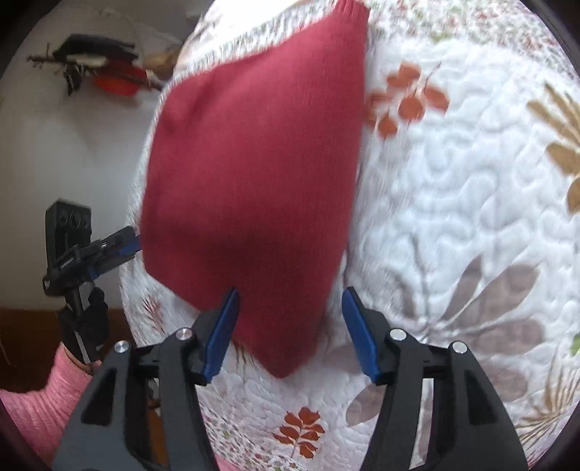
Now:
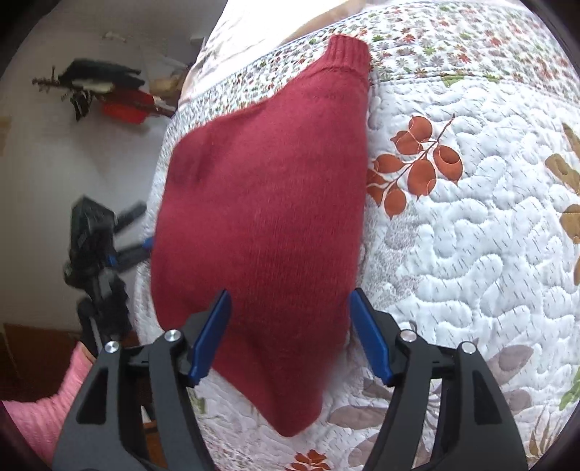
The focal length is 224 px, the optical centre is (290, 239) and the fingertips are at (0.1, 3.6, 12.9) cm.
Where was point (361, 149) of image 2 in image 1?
[359, 89]
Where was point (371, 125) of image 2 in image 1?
[365, 69]
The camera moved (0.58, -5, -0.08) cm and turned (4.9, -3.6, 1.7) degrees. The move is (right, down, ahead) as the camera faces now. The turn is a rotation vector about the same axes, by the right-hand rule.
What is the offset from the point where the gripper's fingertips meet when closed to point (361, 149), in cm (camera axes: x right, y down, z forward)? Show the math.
Same point in image 1: (359, 89)
Lens distortion: too large to triangulate
Depth: about 14.4 cm
Right of the camera: about 5.0 cm
Down from the camera: about -6.4 cm
Offset = (right, down, depth) - fingertips = (5.0, -6.4, 14.4) - (0.1, 3.6, 12.9) = (4.9, -10.0, 1.5) cm
Between the fingers? no
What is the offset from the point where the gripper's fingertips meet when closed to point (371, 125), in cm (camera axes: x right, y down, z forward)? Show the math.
Same point in image 1: (365, 69)
Lens distortion: too large to triangulate
Depth: about 16.5 cm
Right of the camera: about 6.9 cm
Down from the camera: about -9.8 cm
Offset = (right, down, depth) - fingertips = (6.9, -9.8, 16.5) - (0.1, 3.6, 12.9) = (6.8, -13.4, 3.6) cm
Between the fingers? no
